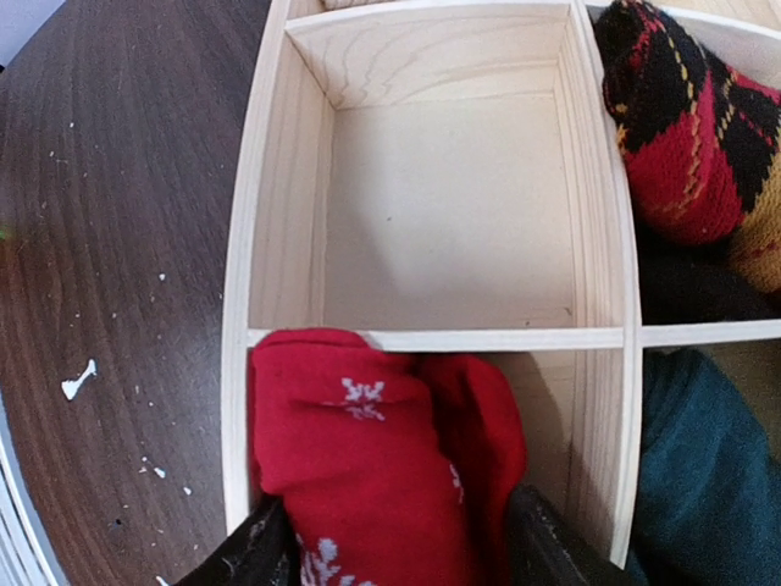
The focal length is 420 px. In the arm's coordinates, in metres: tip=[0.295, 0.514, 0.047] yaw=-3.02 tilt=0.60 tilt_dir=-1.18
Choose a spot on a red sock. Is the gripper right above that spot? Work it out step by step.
Red sock: at (345, 438)
Where the gripper would land: (402, 513)
Offset right in the image ≈ -0.006 m
Offset up in the image ≈ 0.023 m
Image right, in the arm's axes = (cos(yaw), sin(yaw)) = (cos(-3.02), sin(-3.02)) = (-0.993, -0.121)
Image up, in the arm's axes = (-sin(yaw), cos(yaw)) = (0.121, -0.993)
Move = offset right × image right + offset up × image up = -0.006 × (-0.993, -0.121) + 0.023 × (0.121, -0.993) = (0.009, -0.022) m
Goal = tip + move = (0.295, 0.514) + (0.009, -0.022) = (0.304, 0.492) m
Length of the move = √(0.009² + (-0.022)²) = 0.024 m
Lined up (within 0.02 m)? 0.024 ≥ 0.02, so no
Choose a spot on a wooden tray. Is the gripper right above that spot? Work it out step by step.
Wooden tray: at (432, 200)
Where the gripper would land: (402, 513)
Offset right in the image ≈ 0.007 m
Offset up in the image ≈ 0.090 m
Image right, in the arm's axes = (cos(yaw), sin(yaw)) = (cos(-3.02), sin(-3.02)) = (-0.993, -0.121)
Image up, in the arm's axes = (-sin(yaw), cos(yaw)) = (0.121, -0.993)
Move = offset right × image right + offset up × image up = 0.007 × (-0.993, -0.121) + 0.090 × (0.121, -0.993) = (0.004, -0.090) m
Goal = tip + move = (0.295, 0.514) + (0.004, -0.090) = (0.299, 0.424) m
Length of the move = √(0.004² + (-0.090)²) = 0.090 m
Lined up (within 0.02 m)? 0.090 ≥ 0.02, so no
